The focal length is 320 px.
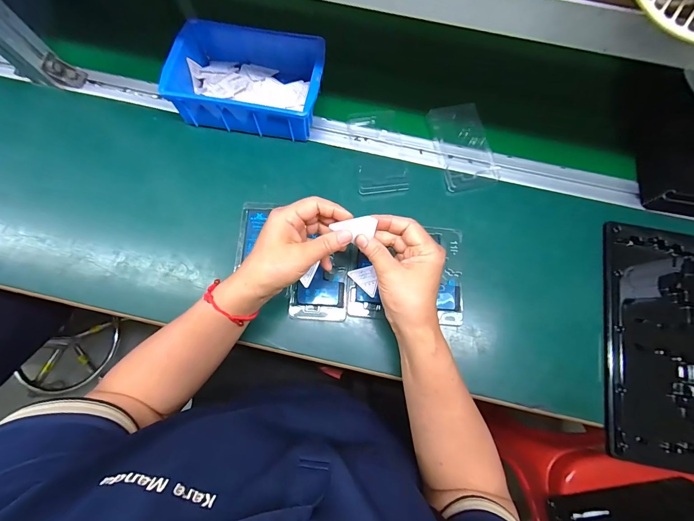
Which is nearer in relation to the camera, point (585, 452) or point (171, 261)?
point (171, 261)

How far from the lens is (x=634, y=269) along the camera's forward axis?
0.420 m

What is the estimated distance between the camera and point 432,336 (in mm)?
312

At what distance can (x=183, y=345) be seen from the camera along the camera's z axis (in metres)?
0.322

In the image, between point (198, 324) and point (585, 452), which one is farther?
point (585, 452)

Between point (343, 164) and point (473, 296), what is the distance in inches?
9.93

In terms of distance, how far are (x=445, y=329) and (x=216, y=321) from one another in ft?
0.900

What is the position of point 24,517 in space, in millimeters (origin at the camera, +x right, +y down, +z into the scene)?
(-174, 138, 171)

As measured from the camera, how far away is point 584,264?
0.436 m

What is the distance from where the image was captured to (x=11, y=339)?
1.961 feet

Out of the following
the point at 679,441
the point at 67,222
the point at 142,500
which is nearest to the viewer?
the point at 142,500

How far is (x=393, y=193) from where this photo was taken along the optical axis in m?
0.447

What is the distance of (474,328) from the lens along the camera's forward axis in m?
0.409

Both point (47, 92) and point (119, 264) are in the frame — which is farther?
point (47, 92)

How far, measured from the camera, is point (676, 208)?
0.432 metres

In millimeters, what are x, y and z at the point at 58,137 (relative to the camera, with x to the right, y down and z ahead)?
(-431, -183, 476)

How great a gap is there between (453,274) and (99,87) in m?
0.593

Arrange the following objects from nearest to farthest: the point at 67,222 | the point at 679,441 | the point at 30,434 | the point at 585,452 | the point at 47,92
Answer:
the point at 30,434 → the point at 679,441 → the point at 67,222 → the point at 47,92 → the point at 585,452

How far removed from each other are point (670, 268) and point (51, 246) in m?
0.826

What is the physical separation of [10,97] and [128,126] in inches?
7.42

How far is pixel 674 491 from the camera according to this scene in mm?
513

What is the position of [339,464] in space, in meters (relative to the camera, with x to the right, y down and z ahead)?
(-0.006, 0.168, 0.262)

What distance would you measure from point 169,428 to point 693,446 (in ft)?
1.839
